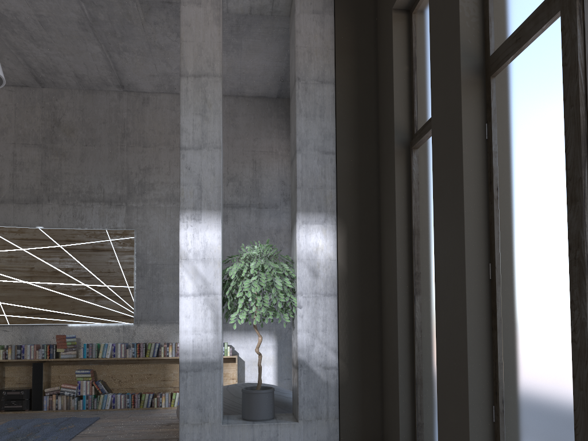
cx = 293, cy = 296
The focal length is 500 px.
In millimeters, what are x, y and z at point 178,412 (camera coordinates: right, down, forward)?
(-1395, 1394, 6071)

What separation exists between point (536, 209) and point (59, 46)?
6.78 meters

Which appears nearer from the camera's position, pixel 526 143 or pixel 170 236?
pixel 526 143

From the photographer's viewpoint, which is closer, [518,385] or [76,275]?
[518,385]

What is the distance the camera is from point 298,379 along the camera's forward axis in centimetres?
495

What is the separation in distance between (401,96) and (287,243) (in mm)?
4045

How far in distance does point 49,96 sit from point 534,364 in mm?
8290

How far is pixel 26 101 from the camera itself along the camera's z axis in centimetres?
805

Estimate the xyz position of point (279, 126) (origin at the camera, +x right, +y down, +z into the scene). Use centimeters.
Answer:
(-24, -287, 853)

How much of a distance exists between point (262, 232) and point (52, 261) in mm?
3352

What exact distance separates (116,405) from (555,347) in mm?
6697

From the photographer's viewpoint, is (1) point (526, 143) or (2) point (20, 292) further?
(2) point (20, 292)

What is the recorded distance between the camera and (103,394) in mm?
7808

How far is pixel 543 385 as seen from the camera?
275cm

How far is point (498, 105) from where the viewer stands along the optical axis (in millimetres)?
3212

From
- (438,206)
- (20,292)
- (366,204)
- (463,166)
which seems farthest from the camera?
(20,292)

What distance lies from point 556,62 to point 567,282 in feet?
3.79

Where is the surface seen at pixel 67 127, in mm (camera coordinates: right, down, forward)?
(-3648, -2715, 8109)

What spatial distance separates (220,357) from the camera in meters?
4.87

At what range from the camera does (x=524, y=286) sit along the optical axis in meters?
2.92

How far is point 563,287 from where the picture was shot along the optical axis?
8.47ft

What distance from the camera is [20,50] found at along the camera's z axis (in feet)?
22.9

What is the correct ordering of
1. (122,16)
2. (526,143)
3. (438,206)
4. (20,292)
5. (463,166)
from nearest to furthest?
(526,143) → (463,166) → (438,206) → (122,16) → (20,292)
